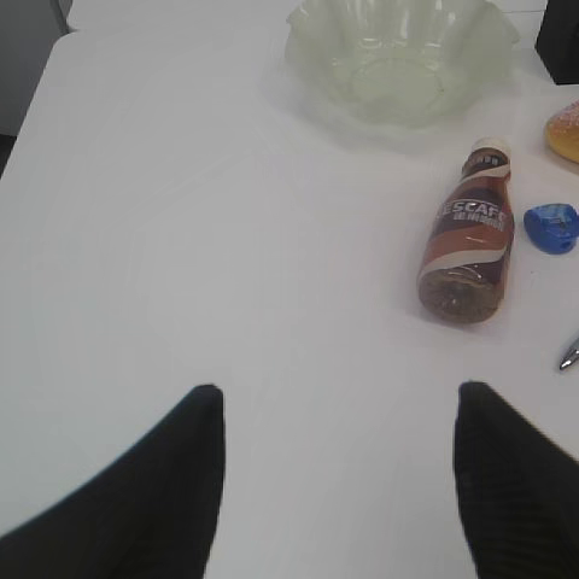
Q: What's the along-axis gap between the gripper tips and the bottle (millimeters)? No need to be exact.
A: Estimated 273 mm.
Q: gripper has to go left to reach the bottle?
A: no
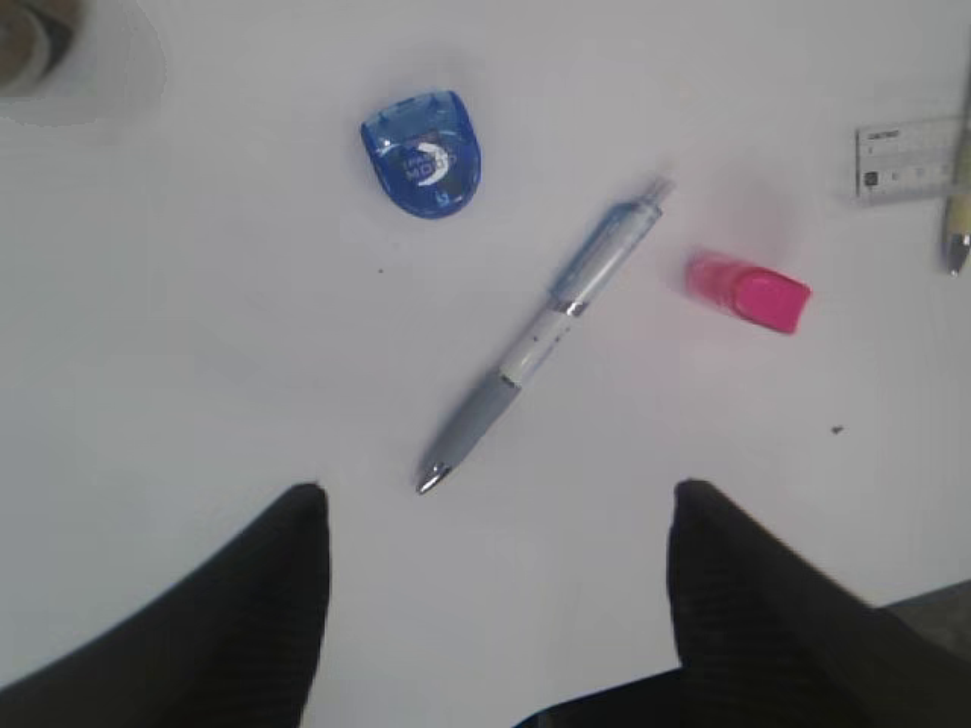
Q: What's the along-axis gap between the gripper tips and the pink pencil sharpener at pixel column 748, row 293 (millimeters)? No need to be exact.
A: Estimated 144 mm.
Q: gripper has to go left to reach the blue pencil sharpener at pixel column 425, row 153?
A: yes
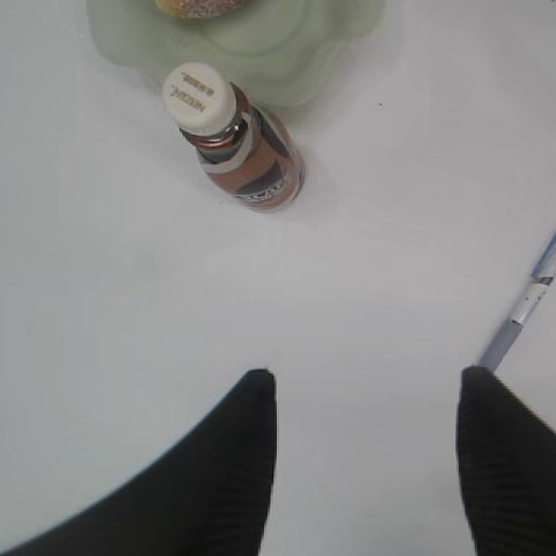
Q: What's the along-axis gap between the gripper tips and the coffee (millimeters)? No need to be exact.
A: Estimated 211 mm.
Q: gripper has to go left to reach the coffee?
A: yes
